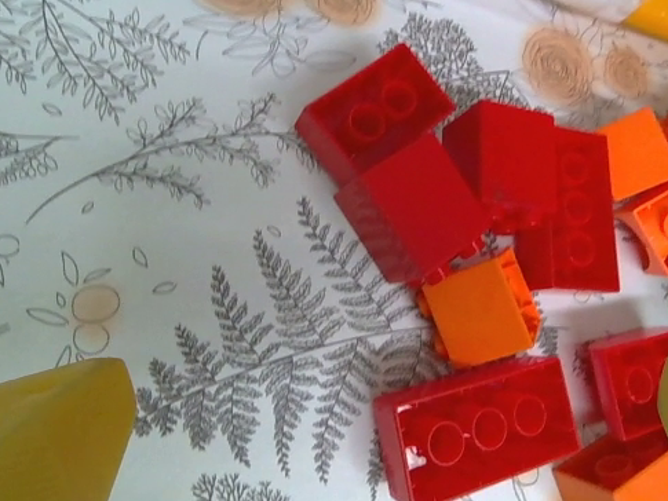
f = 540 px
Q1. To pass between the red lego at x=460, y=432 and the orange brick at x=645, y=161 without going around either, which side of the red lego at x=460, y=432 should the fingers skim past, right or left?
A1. right

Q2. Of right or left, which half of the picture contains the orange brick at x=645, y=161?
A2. right

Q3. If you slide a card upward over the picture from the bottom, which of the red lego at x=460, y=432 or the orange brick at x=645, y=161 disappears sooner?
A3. the red lego

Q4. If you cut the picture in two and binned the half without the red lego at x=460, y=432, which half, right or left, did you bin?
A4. left

